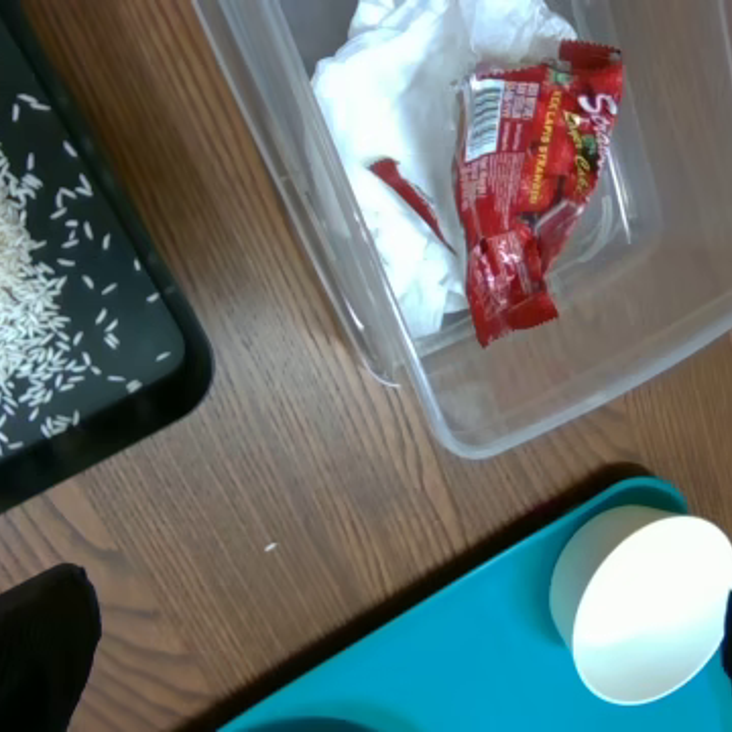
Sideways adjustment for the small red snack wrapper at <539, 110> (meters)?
Best guess: 0.051 m to the right.

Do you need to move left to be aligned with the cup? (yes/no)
no

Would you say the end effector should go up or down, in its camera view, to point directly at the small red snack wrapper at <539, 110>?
Up, as the camera sees it.

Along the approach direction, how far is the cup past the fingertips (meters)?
0.217 m more.

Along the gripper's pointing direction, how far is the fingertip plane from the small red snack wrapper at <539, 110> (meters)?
0.216 m in the pointing direction.

